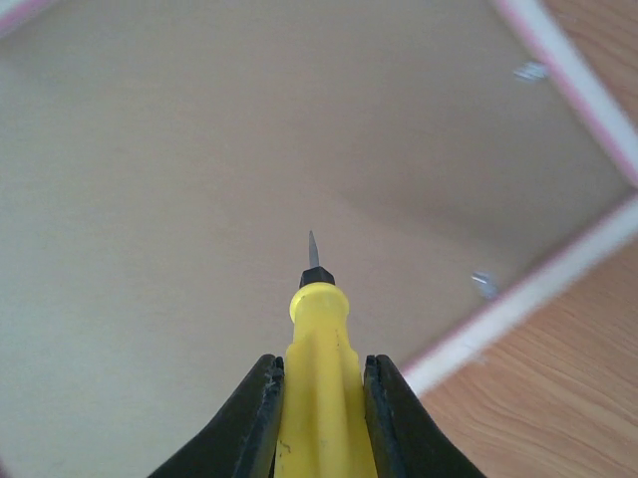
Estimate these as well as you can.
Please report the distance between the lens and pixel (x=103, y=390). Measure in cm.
About 23.6 centimeters
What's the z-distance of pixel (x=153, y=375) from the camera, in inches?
About 9.3 inches
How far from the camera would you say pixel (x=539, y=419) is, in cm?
About 24.2 centimeters
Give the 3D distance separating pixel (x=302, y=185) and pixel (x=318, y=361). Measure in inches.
About 6.3 inches
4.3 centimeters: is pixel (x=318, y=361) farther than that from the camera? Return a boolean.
True
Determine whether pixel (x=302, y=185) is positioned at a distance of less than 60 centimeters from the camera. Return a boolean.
True
